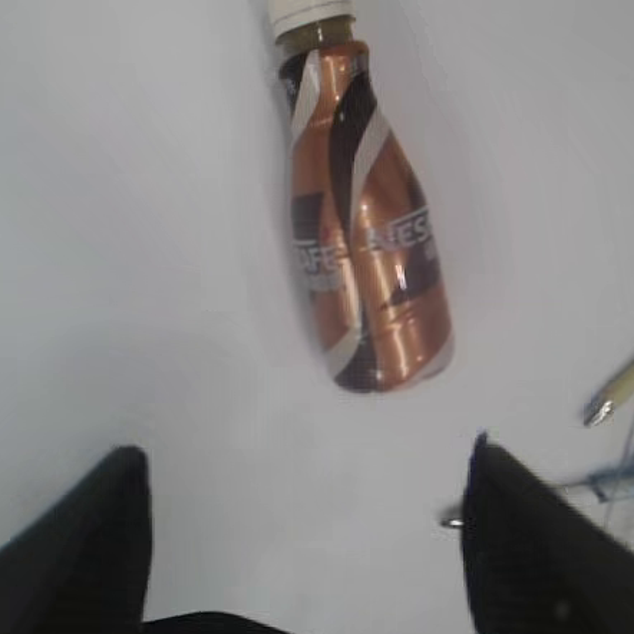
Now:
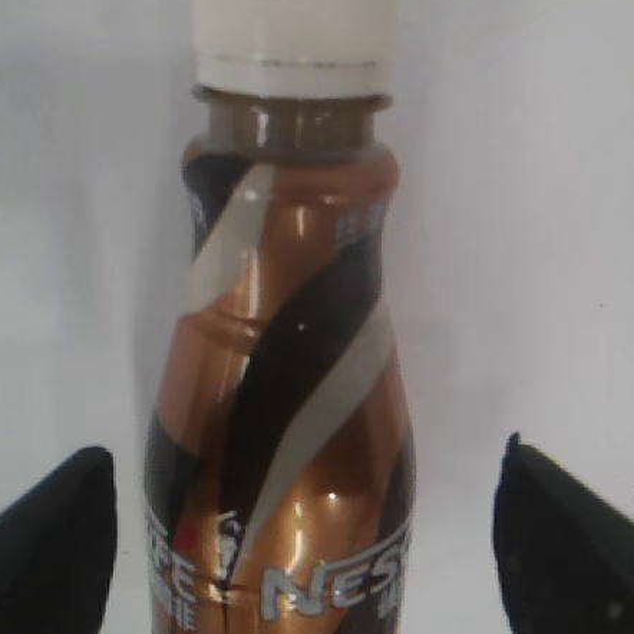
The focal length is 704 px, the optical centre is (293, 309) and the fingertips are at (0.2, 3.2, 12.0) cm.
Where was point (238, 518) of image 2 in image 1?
[345, 210]
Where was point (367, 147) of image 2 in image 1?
[352, 37]
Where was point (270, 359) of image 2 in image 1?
[338, 131]
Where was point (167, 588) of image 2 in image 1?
[321, 275]
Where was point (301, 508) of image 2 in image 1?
[371, 198]
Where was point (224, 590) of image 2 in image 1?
[347, 255]
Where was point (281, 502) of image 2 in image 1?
[362, 196]
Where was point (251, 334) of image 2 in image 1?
[328, 121]
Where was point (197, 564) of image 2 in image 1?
[333, 246]
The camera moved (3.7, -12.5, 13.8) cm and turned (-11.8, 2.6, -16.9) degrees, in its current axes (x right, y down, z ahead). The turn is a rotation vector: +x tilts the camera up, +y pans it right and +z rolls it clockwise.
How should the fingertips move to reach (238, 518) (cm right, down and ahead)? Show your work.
Same point in image 1: (345, 210)
Lens distortion: small
With the camera's turn undone = (345, 210) rotated by (11.8, -2.6, 16.9) degrees = (365, 74)
Shift in y = 74 - 518 = -444 px
Pixels from centre = 74 - 309 = -235 px
Depth = (focal length · move down - pixels from centre · move ahead) / shift = (704 · (-12.5) - (-235) · 13.8) / (-444) = (-8800 - (-3243)) / (-444) = -5557 / (-444) = 12.5 cm
Right of the camera = (x - centre x) · depth / focal length = (238 - 293) · 12.5 / 704 = -1.0 cm
Down from the camera = (y - centre y) · depth / focal length = (518 - 309) · 12.5 / 704 = 3.7 cm
Offset = (right, down, depth) - fingertips = (-1.0, 3.7, 12.5) - (0.2, 3.2, 12.0) = (-1.2, 0.5, 0.5) cm
Between the fingers? yes
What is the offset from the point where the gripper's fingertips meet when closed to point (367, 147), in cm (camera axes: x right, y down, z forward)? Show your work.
Same point in image 1: (352, 37)
Lens distortion: small
With the camera's turn undone = (352, 37) rotated by (11.8, -2.6, 16.9) degrees = (432, -114)
Shift in y = -114 - 147 = -261 px
Pixels from centre = -114 - 309 = -423 px
Depth = (focal length · move down - pixels from centre · move ahead) / shift = (704 · (-12.5) - (-423) · 13.8) / (-261) = (-8800 - (-5837.4)) / (-261) = -2962.6 / (-261) = 11.4 cm
Right of the camera = (x - centre x) · depth / focal length = (367 - 293) · 11.4 / 704 = 1.2 cm
Down from the camera = (y - centre y) · depth / focal length = (147 - 309) · 11.4 / 704 = -2.6 cm
Offset = (right, down, depth) - fingertips = (1.2, -2.6, 11.4) - (0.2, 3.2, 12.0) = (1.0, -5.8, -0.6) cm
Between the fingers? no
